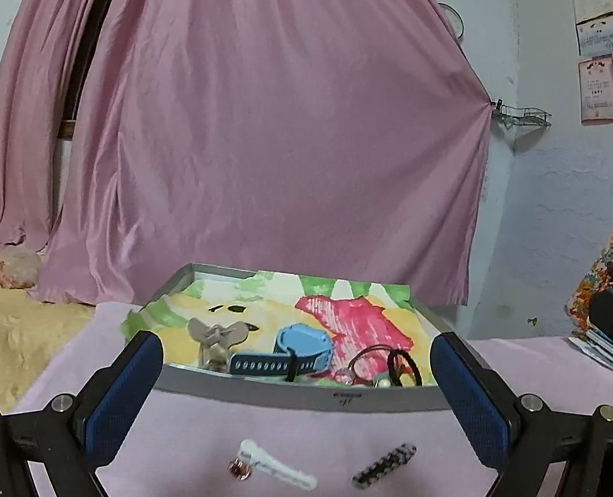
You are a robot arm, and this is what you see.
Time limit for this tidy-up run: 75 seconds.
Need depth of the black-and-white patterned clip @ column 383, row 464 from the camera. Report lengths in cm.
19 centimeters

Are the camera and the blue strap watch @ column 302, row 346 separated by more than 10 centimeters? (Y/N)
Y

how much further back is the spot @ column 365, row 325 compared to the white plastic hair clip @ column 279, row 464
Report lengths in cm.
25 centimeters

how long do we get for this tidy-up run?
The time limit is 75 seconds.

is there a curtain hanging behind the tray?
Yes, a big pinkish-purple curtain hangs behind it.

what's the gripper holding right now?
Nothing, the jaws are empty.

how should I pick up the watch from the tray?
Grip it gently by the strap and avoid pressing on the watch face.

Check if the spot at pixel column 357, row 385 is closer to camera than the spot at pixel column 555, row 264. (Y/N)
Y

